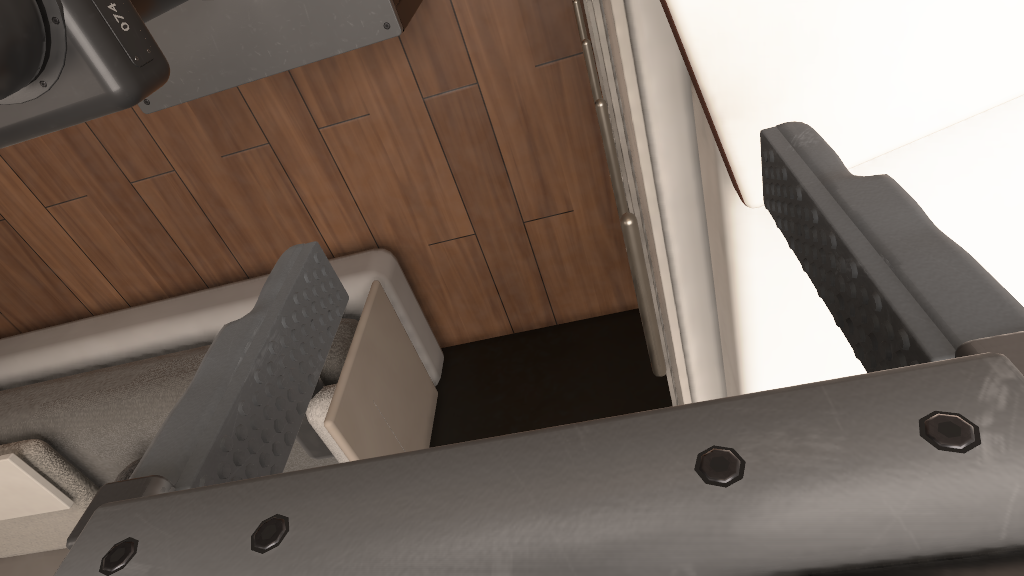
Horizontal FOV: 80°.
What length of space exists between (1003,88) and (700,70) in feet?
0.266

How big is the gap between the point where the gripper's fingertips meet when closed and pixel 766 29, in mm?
77

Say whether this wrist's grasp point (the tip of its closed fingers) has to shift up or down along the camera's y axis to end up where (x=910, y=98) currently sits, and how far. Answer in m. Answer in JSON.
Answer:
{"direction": "up", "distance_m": 0.035}

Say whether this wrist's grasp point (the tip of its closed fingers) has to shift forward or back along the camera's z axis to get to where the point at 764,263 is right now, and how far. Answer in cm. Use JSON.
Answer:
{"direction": "forward", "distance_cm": 6.7}

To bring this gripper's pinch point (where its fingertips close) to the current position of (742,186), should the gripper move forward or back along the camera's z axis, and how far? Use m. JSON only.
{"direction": "forward", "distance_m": 0.030}

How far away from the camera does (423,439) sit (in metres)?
1.499

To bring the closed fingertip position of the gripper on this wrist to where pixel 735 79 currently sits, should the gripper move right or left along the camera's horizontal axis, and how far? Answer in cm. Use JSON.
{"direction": "right", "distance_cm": 5.5}

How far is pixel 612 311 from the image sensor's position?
1.721 metres

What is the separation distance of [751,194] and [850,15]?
0.052m

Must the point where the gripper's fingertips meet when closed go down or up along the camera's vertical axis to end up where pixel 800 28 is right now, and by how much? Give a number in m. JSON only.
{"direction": "up", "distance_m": 0.049}

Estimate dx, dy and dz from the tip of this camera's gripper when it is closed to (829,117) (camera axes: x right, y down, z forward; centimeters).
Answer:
(8.3, -3.1, 1.5)

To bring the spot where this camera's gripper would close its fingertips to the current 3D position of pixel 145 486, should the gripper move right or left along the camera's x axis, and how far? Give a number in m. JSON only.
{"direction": "left", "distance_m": 0.063}

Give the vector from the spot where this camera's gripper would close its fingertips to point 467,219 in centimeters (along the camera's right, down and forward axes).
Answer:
(-11.9, -15.8, 139.6)

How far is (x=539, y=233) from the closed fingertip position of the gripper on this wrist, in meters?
1.423

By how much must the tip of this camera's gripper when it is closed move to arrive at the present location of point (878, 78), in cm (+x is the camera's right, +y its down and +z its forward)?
(9.2, -3.9, 0.8)

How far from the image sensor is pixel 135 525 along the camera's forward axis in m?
0.077

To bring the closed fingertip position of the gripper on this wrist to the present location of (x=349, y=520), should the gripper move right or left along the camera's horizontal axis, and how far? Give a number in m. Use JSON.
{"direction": "left", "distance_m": 0.024}

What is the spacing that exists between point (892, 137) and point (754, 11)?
57 mm

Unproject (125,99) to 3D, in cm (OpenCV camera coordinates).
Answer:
(-34.1, -16.6, 53.8)

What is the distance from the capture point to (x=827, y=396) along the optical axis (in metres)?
0.063
